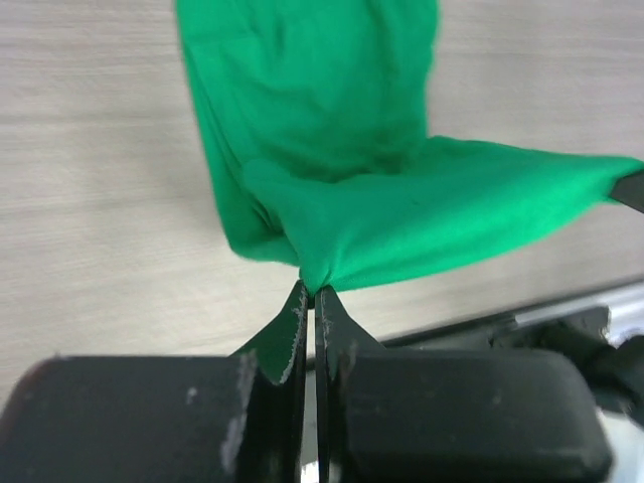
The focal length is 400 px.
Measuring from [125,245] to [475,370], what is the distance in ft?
1.061

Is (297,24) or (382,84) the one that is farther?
(382,84)

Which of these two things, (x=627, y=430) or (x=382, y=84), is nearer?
(x=382, y=84)

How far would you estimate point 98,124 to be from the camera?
0.287m

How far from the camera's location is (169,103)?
11.83 inches

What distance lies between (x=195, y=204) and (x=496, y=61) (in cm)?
32.7

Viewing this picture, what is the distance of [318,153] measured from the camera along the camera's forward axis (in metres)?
0.346

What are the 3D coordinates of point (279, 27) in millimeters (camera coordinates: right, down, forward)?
(-35, -173, 314)

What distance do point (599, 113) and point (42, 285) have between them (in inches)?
23.27

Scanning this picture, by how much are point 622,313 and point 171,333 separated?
1.939ft

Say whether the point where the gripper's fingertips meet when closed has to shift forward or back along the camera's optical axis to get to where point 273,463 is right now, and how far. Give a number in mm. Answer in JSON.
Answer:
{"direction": "back", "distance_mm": 92}

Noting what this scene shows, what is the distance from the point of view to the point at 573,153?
45.8cm

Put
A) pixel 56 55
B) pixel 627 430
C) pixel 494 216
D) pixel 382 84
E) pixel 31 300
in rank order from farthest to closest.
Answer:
pixel 627 430 → pixel 382 84 → pixel 31 300 → pixel 56 55 → pixel 494 216

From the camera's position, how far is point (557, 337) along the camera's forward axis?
1.552 feet

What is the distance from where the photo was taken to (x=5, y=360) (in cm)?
29.6

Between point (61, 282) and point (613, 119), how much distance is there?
603 millimetres

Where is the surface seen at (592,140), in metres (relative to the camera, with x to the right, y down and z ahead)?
(0.320, -0.123, 0.465)

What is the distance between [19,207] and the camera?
0.918 feet

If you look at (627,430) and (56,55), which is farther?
(627,430)

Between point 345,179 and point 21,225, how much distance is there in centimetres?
24.7

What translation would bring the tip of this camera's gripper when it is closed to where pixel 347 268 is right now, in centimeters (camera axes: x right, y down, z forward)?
(1.3, -0.9, 0.2)

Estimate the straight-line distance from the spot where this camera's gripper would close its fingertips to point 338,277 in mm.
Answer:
11

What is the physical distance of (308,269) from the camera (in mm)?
143

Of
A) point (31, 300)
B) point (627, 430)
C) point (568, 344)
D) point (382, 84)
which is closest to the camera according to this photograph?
point (31, 300)

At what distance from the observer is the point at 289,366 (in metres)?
0.073

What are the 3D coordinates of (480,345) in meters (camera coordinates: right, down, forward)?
(0.184, 0.119, 0.459)

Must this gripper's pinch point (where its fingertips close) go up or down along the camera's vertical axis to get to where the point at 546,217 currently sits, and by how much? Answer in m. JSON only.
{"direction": "up", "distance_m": 0.033}
